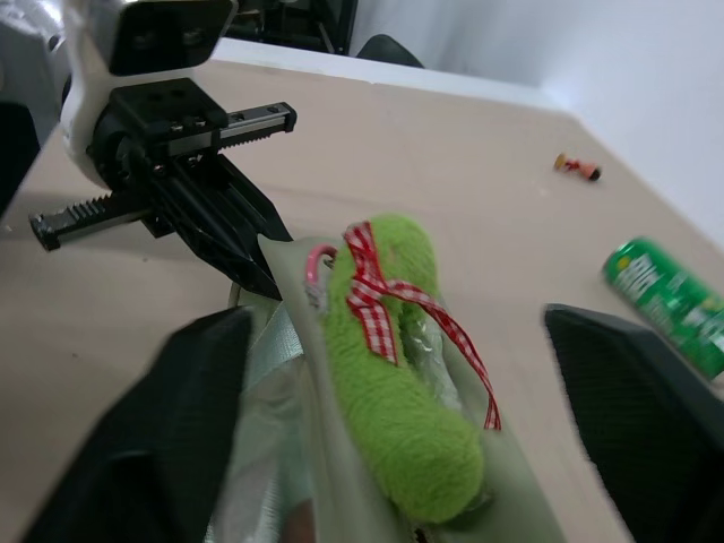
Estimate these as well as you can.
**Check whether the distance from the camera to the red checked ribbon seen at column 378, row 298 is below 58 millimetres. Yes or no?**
no

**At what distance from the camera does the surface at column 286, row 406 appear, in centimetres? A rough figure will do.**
~17 centimetres

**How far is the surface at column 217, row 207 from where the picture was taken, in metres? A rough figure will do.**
~0.17 metres

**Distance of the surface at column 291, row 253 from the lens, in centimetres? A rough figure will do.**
~14 centimetres

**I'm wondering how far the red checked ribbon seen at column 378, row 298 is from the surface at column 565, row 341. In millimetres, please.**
~44 millimetres

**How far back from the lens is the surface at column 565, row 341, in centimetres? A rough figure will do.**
~10 centimetres

